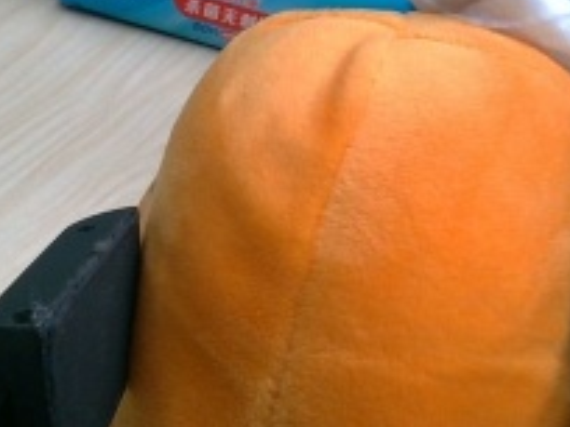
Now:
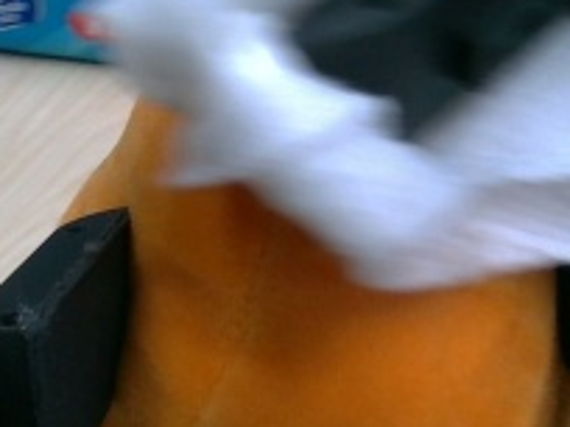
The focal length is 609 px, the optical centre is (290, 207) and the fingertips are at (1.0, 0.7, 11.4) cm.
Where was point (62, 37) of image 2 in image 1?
[163, 10]
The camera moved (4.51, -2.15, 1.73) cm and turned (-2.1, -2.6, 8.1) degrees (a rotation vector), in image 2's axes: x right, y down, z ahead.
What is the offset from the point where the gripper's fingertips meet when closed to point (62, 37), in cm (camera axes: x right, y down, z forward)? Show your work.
In image 1: (163, 10)
Lens distortion: small
Corrected for the turn = (163, 10) rotated by (2.1, 2.6, -8.1) degrees = (162, 5)
Disparity in x = 162 - 62 = 100 px
Pixels from centre = 162 - 290 = -128 px
Depth = (focal length × move right - pixels from centre × move ahead) / disparity = (609 × 4.51 - (-128) × 1.73) / 100 = (2746.59 - (-221.44)) / 100 = 2968.03 / 100 = 29.7 cm
Right of the camera = (x - centre x) × depth / focal length = (62 - 290) × 29.7 / 609 = -11.1 cm
Down from the camera = (y - centre y) × depth / focal length = (37 - 207) × 29.7 / 609 = -8.3 cm
Offset = (right, down, depth) - fingertips = (-11.1, -8.3, 29.7) - (1.0, 0.7, 11.4) = (-12.1, -9.0, 18.3) cm
If I closed now, would that point be between the fingertips? no
